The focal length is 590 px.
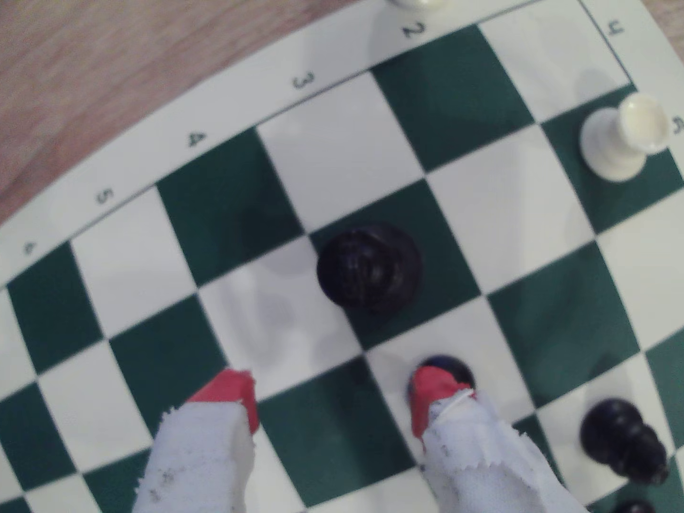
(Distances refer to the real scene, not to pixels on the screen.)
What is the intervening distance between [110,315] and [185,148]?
0.059m

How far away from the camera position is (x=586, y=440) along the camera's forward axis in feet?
0.487

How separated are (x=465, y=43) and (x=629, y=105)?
5.9 cm

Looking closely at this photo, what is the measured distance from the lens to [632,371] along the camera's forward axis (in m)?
0.151

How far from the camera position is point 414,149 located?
164mm

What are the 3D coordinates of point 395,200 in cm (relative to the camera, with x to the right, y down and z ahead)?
(1.5, -1.6, 16.4)

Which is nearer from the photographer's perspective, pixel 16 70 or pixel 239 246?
pixel 239 246

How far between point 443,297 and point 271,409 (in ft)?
0.195

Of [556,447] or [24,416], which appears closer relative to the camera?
[556,447]

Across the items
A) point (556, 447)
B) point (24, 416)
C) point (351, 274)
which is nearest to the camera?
point (351, 274)

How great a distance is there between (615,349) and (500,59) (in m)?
0.093

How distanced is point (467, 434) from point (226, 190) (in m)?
0.111

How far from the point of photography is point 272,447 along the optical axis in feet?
0.543

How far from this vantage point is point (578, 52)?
0.521 ft

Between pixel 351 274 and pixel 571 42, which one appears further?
pixel 571 42

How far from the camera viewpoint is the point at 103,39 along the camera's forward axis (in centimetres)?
18.4

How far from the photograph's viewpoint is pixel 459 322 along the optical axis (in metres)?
0.160

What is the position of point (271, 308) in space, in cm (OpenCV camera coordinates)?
(-2.0, 1.5, 16.8)

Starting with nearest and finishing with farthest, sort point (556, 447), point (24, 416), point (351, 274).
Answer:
point (351, 274) → point (556, 447) → point (24, 416)

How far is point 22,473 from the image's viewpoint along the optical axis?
7.05 inches

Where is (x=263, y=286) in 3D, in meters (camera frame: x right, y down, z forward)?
(-0.023, 0.009, 0.168)

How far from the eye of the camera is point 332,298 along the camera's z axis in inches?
4.60

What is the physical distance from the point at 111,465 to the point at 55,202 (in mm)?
93
